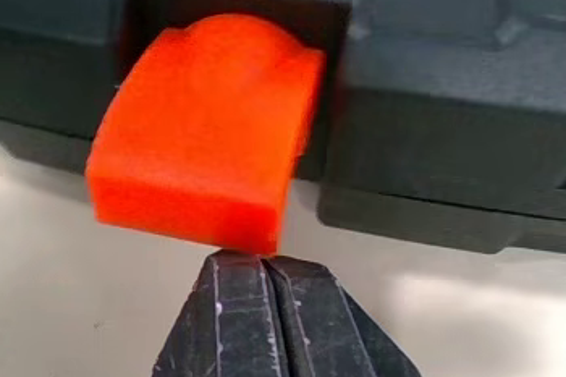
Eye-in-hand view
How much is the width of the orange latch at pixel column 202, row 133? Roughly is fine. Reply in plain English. Edge to edge, the orange latch at pixel column 202, row 133 spans 26mm.
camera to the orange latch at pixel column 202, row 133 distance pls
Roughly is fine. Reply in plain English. The orange latch at pixel column 202, row 133 lies at roughly 84mm from the camera.
